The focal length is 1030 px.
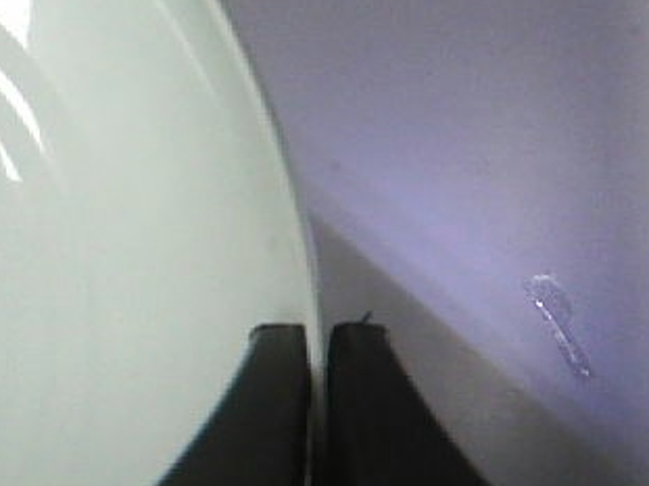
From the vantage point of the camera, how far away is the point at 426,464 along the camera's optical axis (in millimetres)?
87

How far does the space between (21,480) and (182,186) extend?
4.8cm

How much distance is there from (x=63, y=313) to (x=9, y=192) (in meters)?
0.02

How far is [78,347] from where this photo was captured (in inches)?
5.64

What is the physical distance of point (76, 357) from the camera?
0.471 feet

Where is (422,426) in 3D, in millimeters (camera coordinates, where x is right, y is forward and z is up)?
(9, 93, -16)

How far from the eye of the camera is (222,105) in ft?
0.42

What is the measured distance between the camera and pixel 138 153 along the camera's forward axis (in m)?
0.14

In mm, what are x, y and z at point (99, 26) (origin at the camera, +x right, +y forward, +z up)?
(-30, 136, 29)

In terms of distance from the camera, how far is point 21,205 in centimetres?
14.3

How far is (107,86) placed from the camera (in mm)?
138

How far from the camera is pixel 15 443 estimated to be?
0.15 meters

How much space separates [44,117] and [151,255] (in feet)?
0.08

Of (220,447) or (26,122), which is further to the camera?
(26,122)

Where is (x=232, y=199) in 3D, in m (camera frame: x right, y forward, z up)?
(-0.012, 0.133, 0.006)

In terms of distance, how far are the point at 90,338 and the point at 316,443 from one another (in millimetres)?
46

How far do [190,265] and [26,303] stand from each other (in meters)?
0.03

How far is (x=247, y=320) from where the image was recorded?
0.456ft

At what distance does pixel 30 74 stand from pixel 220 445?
0.07 m
